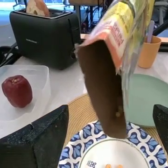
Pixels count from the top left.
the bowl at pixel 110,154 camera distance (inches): 11.8
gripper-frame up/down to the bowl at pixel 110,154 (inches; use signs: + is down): 6.9
